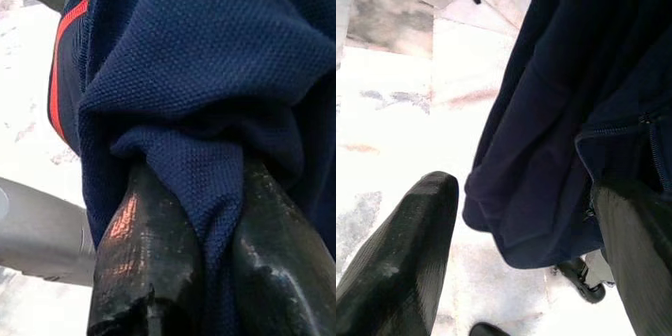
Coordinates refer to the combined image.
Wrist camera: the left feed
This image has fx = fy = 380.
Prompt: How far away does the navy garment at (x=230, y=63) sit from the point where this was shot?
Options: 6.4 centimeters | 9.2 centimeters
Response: 6.4 centimeters

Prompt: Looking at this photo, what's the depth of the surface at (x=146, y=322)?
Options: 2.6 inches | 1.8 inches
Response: 2.6 inches

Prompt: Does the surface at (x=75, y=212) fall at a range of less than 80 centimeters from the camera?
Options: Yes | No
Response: Yes

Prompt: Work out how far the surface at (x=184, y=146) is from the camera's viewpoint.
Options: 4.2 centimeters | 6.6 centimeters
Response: 6.6 centimeters

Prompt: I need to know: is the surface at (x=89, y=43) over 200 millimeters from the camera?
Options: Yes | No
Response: No

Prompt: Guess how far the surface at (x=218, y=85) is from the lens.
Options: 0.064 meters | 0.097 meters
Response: 0.064 meters

